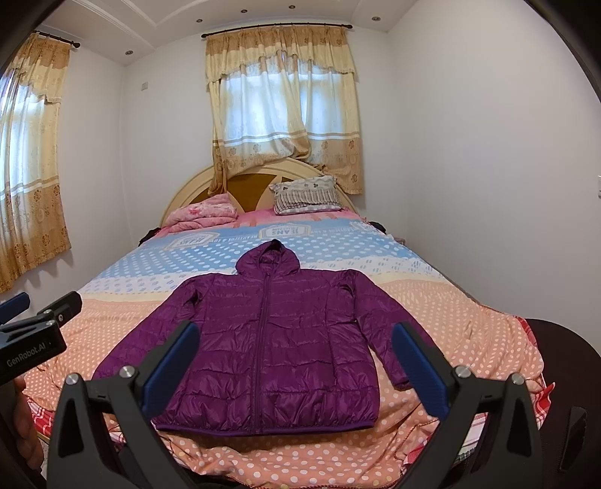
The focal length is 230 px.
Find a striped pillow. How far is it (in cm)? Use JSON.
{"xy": [306, 196], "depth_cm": 187.1}
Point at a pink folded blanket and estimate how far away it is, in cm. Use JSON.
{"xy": [203, 216], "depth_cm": 164.6}
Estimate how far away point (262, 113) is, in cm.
177.0
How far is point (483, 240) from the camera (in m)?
1.104
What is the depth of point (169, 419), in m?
0.267
